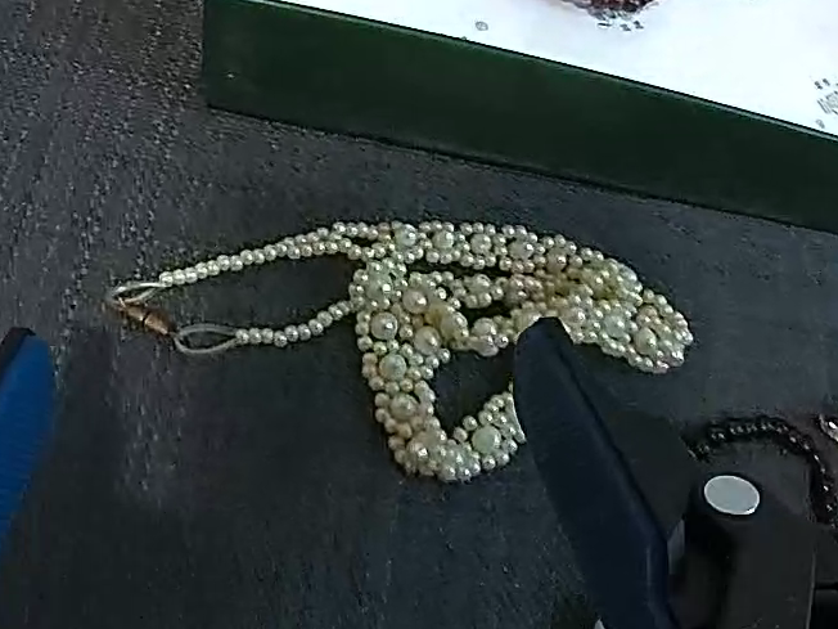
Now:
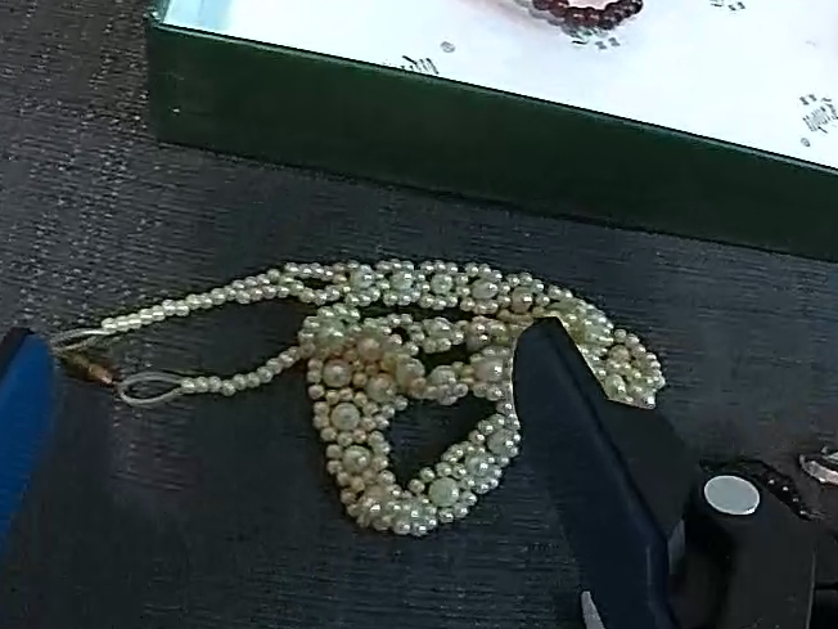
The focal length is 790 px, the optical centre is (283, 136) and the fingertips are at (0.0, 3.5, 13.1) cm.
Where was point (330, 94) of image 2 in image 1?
[377, 60]
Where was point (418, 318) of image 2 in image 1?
[460, 275]
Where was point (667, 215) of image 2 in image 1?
[692, 184]
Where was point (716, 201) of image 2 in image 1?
[739, 171]
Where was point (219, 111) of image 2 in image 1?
[269, 76]
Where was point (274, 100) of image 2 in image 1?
[322, 66]
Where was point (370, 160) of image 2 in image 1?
[413, 126]
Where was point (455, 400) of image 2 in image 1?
[497, 352]
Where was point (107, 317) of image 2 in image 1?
[163, 270]
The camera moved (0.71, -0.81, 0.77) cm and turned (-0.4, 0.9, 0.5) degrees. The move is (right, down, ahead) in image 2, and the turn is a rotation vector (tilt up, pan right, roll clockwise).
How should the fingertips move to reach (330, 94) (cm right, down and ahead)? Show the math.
In image 1: (377, 60)
Lens distortion: small
Corrected for the turn = (377, 60) rotated by (0.4, -0.9, -0.5) degrees = (364, 54)
Disparity in y = 54 - 94 = -40 px
Pixels from centre = 54 - 136 = -82 px
Depth = (focal length * move down - pixels from centre * move ahead) / disparity = (790 * (-0.81) - (-82) * 0.77) / (-40) = (-639.9 - (-63.14)) / (-40) = -576.76 / (-40) = 14.4 cm
Right of the camera = (x - centre x) * depth / focal length = (330 - 283) * 14.4 / 790 = 0.9 cm
Down from the camera = (y - centre y) * depth / focal length = (94 - 136) * 14.4 / 790 = -0.8 cm
From the fingertips = (right, down, depth) - fingertips = (0.9, -0.8, 14.4) - (0.0, 3.5, 13.1) = (0.9, -4.3, 1.3) cm
Between the fingers? no
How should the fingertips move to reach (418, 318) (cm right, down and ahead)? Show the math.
In image 1: (460, 275)
Lens distortion: small
Corrected for the turn = (460, 275) rotated by (0.4, -0.9, -0.5) degrees = (448, 267)
Disparity in y = 267 - 318 = -51 px
Pixels from centre = 267 - 136 = 131 px
Depth = (focal length * move down - pixels from centre * move ahead) / disparity = (790 * (-0.81) - 131 * 0.77) / (-51) = (-639.9 - 100.87) / (-51) = -740.77 / (-51) = 14.5 cm
Right of the camera = (x - centre x) * depth / focal length = (418 - 283) * 14.5 / 790 = 2.5 cm
Down from the camera = (y - centre y) * depth / focal length = (318 - 136) * 14.5 / 790 = 3.3 cm
From the fingertips = (right, down, depth) - fingertips = (2.5, 3.3, 14.5) - (0.0, 3.5, 13.1) = (2.5, -0.2, 1.4) cm
Between the fingers? maybe
